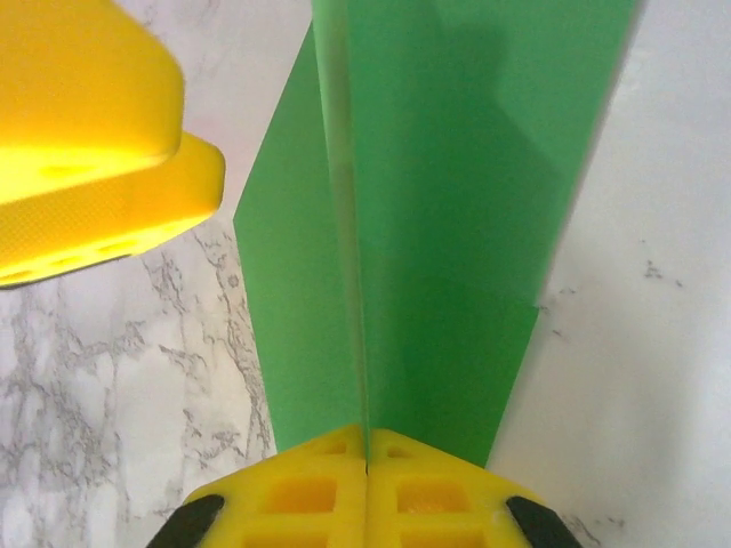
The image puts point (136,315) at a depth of 17.2 cm.
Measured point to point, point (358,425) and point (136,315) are 12.1 cm apart.
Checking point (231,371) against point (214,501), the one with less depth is point (214,501).
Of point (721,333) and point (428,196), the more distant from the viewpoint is point (428,196).
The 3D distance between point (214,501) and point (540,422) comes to 5.7 cm.
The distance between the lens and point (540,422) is 8.2 cm.
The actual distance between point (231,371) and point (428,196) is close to 7.7 cm.
